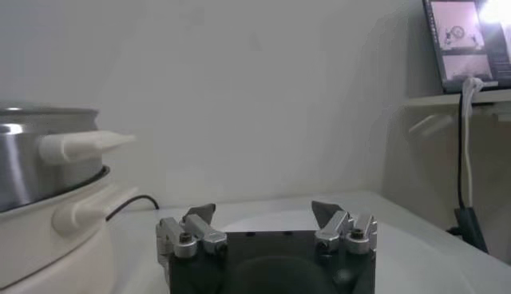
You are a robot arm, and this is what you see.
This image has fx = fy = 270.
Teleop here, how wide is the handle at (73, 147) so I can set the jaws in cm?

2.6

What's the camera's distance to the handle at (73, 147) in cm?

23.1

